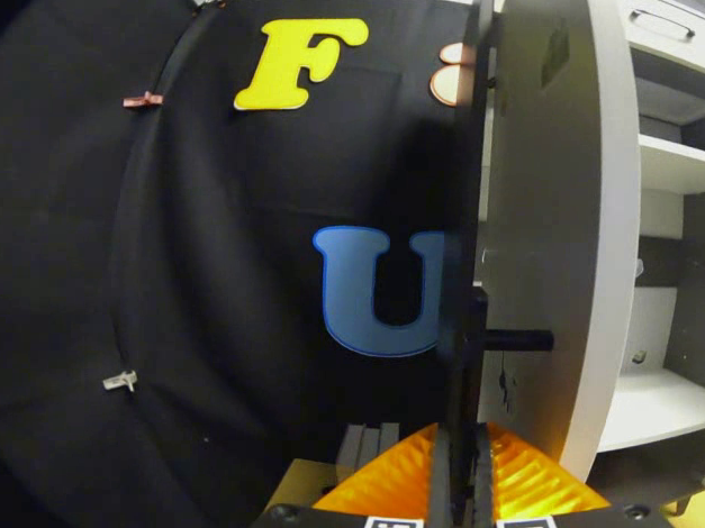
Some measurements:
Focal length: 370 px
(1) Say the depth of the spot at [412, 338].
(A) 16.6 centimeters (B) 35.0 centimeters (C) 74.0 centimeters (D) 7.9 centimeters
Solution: C
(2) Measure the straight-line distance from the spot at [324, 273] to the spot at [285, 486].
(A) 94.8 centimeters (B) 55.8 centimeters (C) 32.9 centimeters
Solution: B
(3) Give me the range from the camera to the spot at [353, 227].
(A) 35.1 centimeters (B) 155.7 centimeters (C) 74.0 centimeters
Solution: C
